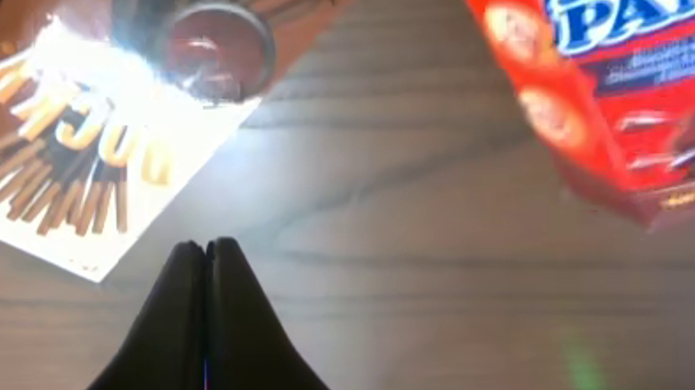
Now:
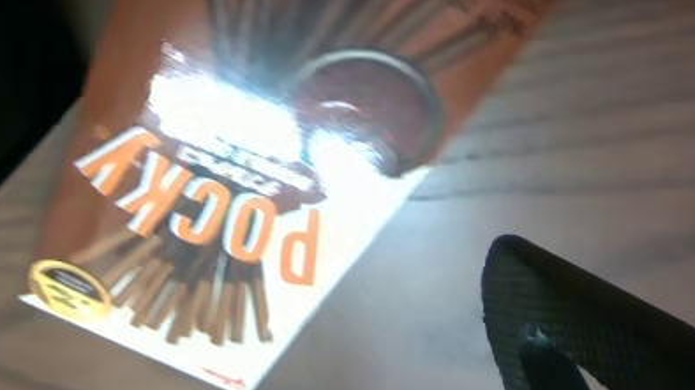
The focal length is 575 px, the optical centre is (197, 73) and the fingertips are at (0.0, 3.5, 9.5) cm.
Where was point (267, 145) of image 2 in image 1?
[143, 71]
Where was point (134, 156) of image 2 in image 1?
[33, 70]
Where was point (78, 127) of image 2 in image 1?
out of view
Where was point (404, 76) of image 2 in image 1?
[253, 27]
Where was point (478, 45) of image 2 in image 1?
[306, 10]
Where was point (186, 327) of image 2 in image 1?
[56, 220]
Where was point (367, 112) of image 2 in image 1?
[223, 50]
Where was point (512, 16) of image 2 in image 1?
out of view
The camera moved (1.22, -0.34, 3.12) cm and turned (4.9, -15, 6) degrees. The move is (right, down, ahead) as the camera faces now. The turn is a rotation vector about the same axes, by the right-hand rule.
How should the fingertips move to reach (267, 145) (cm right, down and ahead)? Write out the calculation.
Same point in image 1: (143, 71)
Lens distortion: small
With the camera's turn undone = (143, 71) rotated by (-4.9, 15, -6) degrees = (297, 118)
Disparity in x = 297 - 267 = 30 px
Pixels from centre = 297 - 197 = 100 px
Depth = (focal length * move right - pixels from centre * move ahead) / disparity = (575 * 1.22 - 100 * 3.12) / 30 = (701.5 - 312) / 30 = 389.5 / 30 = 13.0 cm
Right of the camera = (x - centre x) * depth / focal length = (267 - 197) * 13.0 / 575 = 1.6 cm
Down from the camera = (y - centre y) * depth / focal length = (145 - 73) * 13.0 / 575 = 1.6 cm
From the fingertips = (right, down, depth) - fingertips = (1.6, 1.6, 13.0) - (0.0, 3.5, 9.5) = (1.6, -1.9, 3.5) cm
Between the fingers? no
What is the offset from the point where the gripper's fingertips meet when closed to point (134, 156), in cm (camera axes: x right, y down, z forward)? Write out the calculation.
Same point in image 1: (33, 70)
Lens distortion: small
With the camera's turn undone = (33, 70) rotated by (-4.9, 15, -6) degrees = (190, 128)
Disparity in x = 190 - 134 = 56 px
Pixels from centre = 190 - 197 = -7 px
Depth = (focal length * move right - pixels from centre * move ahead) / disparity = (575 * 1.22 - (-7) * 3.12) / 56 = (701.5 - (-21.84)) / 56 = 723.34 / 56 = 12.9 cm
Right of the camera = (x - centre x) * depth / focal length = (134 - 197) * 12.9 / 575 = -1.4 cm
Down from the camera = (y - centre y) * depth / focal length = (156 - 73) * 12.9 / 575 = 1.9 cm
From the fingertips = (right, down, depth) - fingertips = (-1.4, 1.9, 12.9) - (0.0, 3.5, 9.5) = (-1.4, -1.6, 3.4) cm
Between the fingers? no
